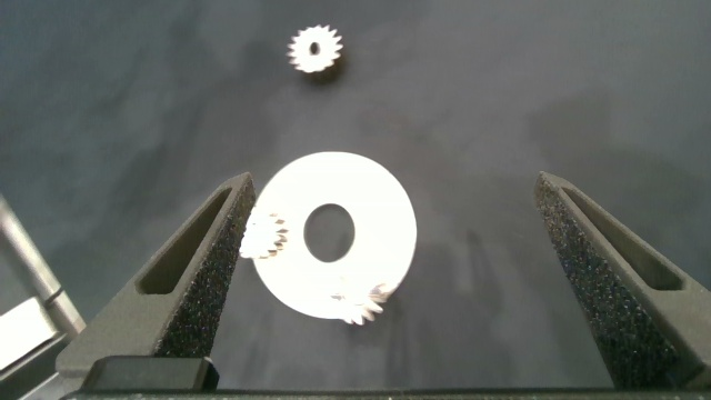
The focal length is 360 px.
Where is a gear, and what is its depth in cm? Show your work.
Position in the image: (314, 48)
Edge pixels: (288, 53), (341, 45)
Size in the image = sqrt((341 - 288)^2 + (53 - 45)^2) = 54 px
Real size: about 4.7 cm
Depth = focal length * real size / size in the image = 360 * 4.7 / 54 = 31.3 cm
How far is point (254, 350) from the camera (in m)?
0.305
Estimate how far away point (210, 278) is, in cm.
8.9
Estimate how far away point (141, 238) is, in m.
0.341
